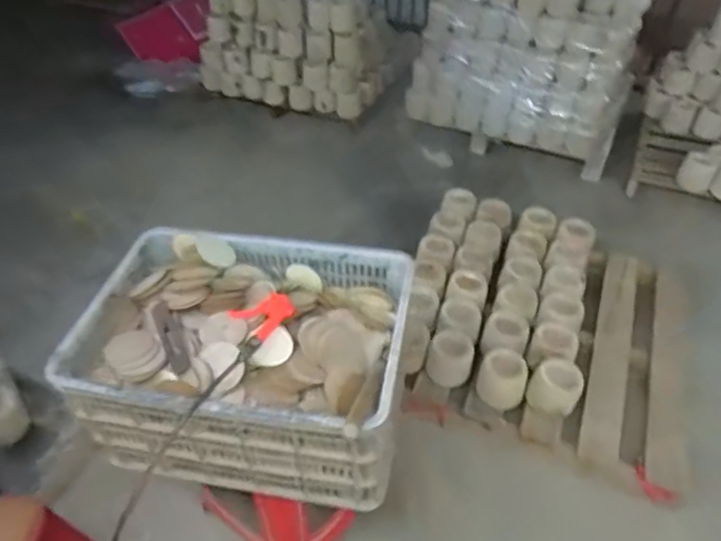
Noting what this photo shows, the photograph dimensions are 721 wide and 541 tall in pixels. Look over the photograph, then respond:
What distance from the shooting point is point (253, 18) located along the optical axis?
102.24 inches

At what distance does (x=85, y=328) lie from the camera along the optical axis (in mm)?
982

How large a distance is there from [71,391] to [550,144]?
6.837 feet

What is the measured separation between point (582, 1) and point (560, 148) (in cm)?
58.0

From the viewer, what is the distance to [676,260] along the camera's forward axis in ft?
6.603

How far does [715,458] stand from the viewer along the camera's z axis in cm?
136.7

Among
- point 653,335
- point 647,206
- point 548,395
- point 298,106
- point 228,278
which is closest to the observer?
point 228,278

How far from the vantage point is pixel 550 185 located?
7.855ft

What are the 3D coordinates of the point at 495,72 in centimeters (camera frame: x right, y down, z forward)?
(59.0, -86.7, 243.4)

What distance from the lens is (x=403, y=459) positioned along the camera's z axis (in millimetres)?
1586

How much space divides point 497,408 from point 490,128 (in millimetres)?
1402

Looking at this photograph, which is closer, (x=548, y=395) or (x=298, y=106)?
(x=548, y=395)

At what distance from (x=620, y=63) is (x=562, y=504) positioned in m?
1.716

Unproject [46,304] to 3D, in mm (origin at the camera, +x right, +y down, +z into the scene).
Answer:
(-1181, 128, 2078)

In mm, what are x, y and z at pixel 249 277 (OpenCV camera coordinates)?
(-230, 14, 1149)

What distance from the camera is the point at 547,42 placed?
2.310 m

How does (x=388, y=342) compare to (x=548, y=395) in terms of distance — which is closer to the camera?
(x=388, y=342)

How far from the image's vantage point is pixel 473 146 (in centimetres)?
252.3

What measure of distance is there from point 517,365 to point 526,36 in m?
1.526

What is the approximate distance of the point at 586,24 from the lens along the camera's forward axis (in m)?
2.256

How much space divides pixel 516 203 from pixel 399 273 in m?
1.480

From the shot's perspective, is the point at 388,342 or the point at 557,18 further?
the point at 557,18

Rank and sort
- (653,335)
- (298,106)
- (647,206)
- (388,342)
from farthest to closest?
(298,106)
(647,206)
(653,335)
(388,342)
